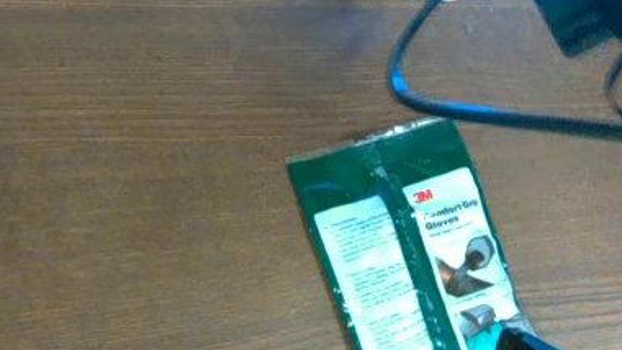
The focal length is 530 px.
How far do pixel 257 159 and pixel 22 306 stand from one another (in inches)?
7.13

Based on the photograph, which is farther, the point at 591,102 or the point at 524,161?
the point at 591,102

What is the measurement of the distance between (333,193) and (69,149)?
183mm

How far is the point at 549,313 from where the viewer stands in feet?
1.41

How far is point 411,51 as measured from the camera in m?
0.45

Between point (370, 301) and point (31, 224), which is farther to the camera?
point (370, 301)

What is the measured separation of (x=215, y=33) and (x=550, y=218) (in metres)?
0.30

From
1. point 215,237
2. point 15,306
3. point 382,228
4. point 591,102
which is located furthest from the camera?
point 591,102

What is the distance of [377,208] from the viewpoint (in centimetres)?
38.6

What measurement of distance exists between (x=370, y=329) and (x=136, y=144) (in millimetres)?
200

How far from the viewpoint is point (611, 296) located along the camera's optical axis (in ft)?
1.49

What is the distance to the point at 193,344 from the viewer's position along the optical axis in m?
0.33

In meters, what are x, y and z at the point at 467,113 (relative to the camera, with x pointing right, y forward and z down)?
(0.123, 0.448, -0.049)

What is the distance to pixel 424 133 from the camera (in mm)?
419

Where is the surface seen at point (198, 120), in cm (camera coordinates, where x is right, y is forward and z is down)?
(-8.0, 36.9, -3.9)

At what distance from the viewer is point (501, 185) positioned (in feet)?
1.46

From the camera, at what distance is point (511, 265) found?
1.408 feet

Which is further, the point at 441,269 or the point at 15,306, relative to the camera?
the point at 441,269

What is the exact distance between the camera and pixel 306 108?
40.1 cm

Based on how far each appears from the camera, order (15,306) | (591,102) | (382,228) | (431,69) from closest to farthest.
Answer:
(15,306)
(382,228)
(431,69)
(591,102)

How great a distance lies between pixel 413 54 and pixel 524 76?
0.344 feet

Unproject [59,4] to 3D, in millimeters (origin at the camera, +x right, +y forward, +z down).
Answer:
(-177, 353, -121)

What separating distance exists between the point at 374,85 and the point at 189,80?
0.14m
